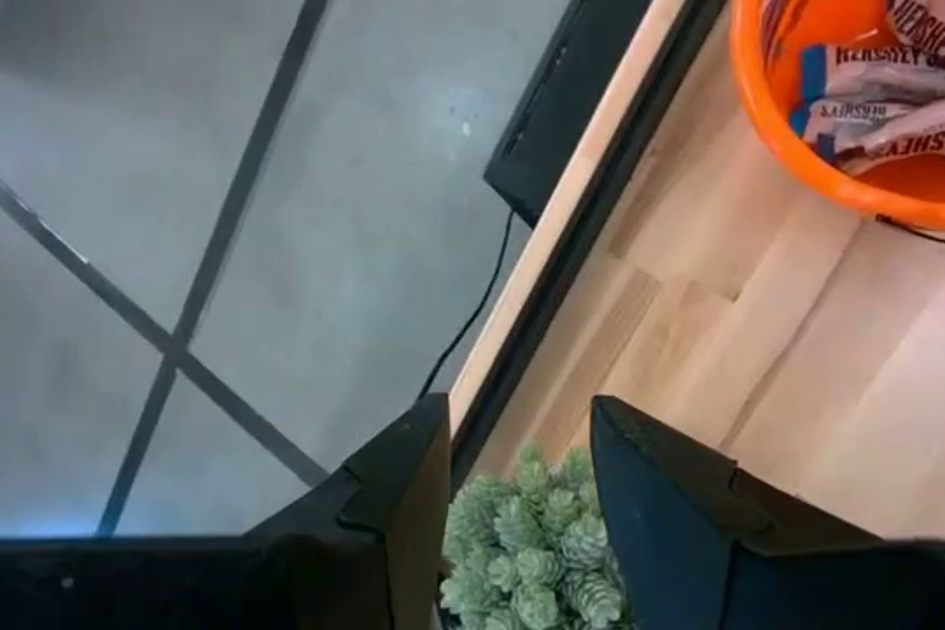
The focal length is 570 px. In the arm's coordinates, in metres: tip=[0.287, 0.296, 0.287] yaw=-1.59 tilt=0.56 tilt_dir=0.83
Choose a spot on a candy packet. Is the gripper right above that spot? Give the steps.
Candy packet: at (891, 72)
Going straight down, the gripper lands at: (675, 352)
Gap right in the picture ≈ 0.114 m
Gap up in the picture ≈ 0.151 m
Picture right, in the arm's axes = (cos(yaw), sin(yaw)) = (cos(-1.59), sin(-1.59)) = (-0.019, -1.000)
Picture up, in the arm's axes = (-sin(yaw), cos(yaw)) = (1.000, -0.019)
Move = gap right × picture right + gap up × picture up = 0.114 × (-0.019, -1.000) + 0.151 × (1.000, -0.019) = (0.149, -0.117) m
Goal = tip + move = (0.287, 0.296) + (0.149, -0.117) = (0.436, 0.179) m
Length of the move = √(0.149² + (-0.117)²) = 0.189 m
Lined up (within 0.02 m)? 0.189 ≥ 0.02, so no
